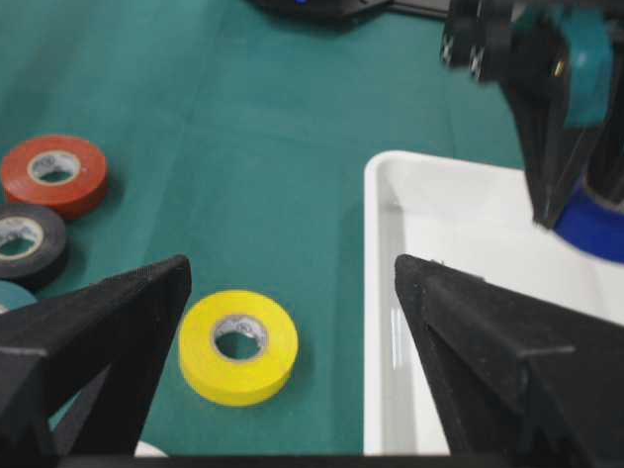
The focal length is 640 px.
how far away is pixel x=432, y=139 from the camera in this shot 573 millimetres
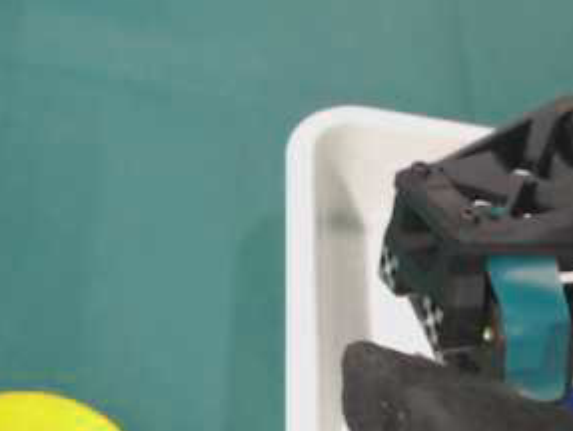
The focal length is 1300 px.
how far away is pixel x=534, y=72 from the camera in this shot 602 millimetres
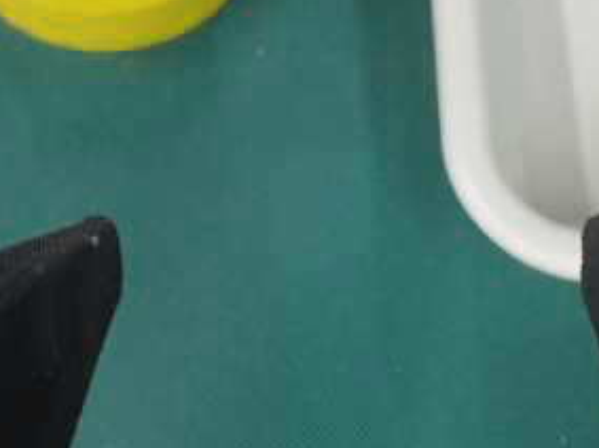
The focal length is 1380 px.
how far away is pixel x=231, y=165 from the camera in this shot 318 millimetres
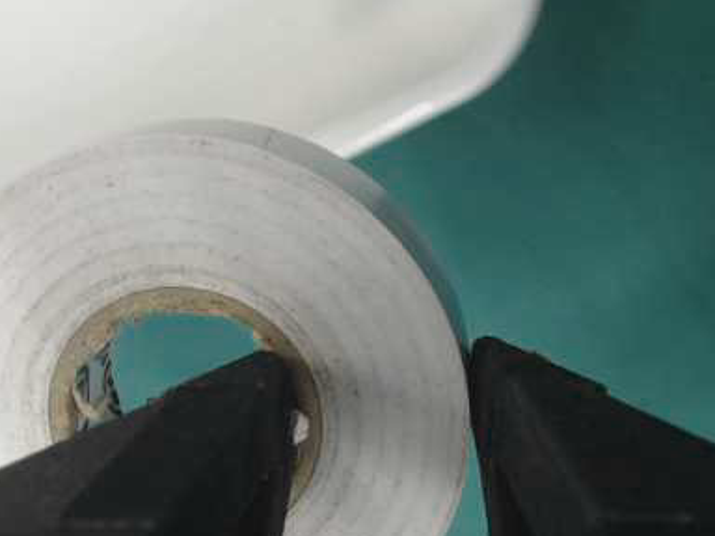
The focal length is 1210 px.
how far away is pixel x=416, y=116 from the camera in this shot 275 millimetres
